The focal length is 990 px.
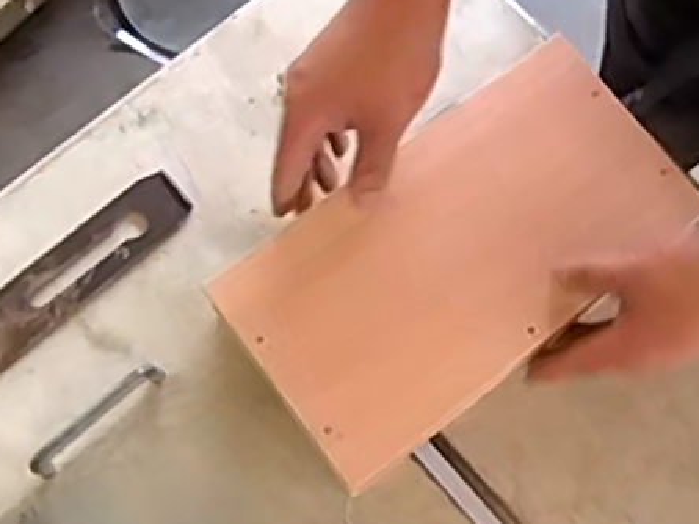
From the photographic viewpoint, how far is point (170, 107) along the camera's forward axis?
673 millimetres

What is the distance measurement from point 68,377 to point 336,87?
0.833 ft

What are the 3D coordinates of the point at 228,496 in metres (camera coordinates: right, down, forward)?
(-0.074, 0.143, 0.608)

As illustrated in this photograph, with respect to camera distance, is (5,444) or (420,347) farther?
(5,444)

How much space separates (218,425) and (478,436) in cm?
16.3

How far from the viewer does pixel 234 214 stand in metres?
0.652

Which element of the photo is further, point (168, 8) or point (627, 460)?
point (168, 8)

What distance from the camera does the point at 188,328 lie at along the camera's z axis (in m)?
0.630

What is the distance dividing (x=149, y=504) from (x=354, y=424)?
148 millimetres

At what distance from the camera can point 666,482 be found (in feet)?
2.009

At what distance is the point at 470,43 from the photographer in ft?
2.247

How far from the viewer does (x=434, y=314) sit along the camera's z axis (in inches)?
22.16

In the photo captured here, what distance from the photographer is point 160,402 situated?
0.621m

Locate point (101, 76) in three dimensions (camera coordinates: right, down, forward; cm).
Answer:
(-35.5, -26.6, 143.0)

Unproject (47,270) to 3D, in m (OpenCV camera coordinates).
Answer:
(-0.192, 0.005, 0.640)

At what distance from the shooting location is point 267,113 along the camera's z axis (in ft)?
2.213

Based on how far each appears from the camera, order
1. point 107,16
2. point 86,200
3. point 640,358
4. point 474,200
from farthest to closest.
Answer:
1. point 107,16
2. point 86,200
3. point 474,200
4. point 640,358

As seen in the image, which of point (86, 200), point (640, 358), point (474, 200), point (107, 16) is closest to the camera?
point (640, 358)

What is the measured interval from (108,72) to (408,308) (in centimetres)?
98.7

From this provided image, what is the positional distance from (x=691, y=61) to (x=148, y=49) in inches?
38.99

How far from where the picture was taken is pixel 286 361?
56.0cm

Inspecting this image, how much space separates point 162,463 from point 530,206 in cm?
27.3

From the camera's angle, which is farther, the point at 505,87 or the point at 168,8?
the point at 168,8
